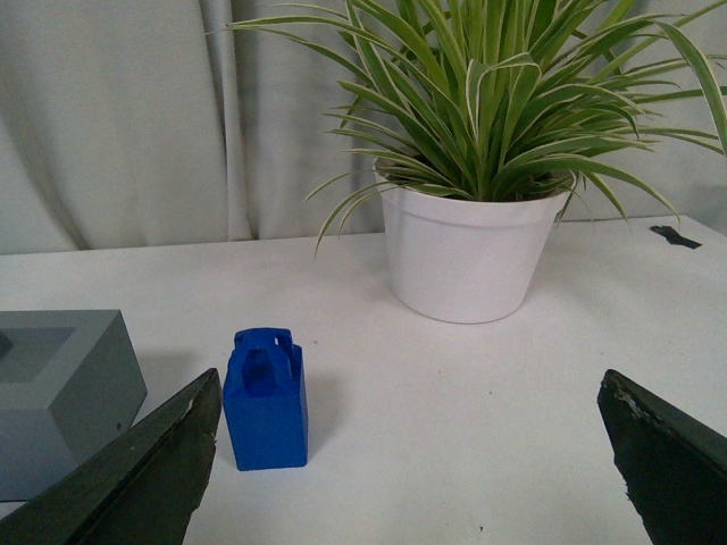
what is distance of the white potted plant @ (470, 253) to the camera
Roughly is fine.
The white potted plant @ (470, 253) appears at a camera distance of 0.39 metres.
dist the white potted plant @ (470, 253) to the surface at (113, 315)? Roughly is fine.
The estimated distance from the surface at (113, 315) to the white potted plant @ (470, 253) is 0.28 metres.
The surface at (65, 31) or the surface at (89, 217), farther from camera?
In terms of distance to the camera, between the surface at (65, 31) and the surface at (89, 217) the larger belongs to the surface at (89, 217).
How far is the surface at (347, 310) from the surface at (89, 217)? Roughly is fine.
The distance of the surface at (347, 310) from the surface at (89, 217) is about 0.36 metres.
Give the depth of the surface at (347, 310) relative to the camera. Roughly is fine.
The z-distance from the camera to the surface at (347, 310) is 0.46 metres.
What depth would a depth sensor at the camera report for the surface at (356, 252)? Roughly is fine.
The camera's distance to the surface at (356, 252) comes out to 0.57 metres.
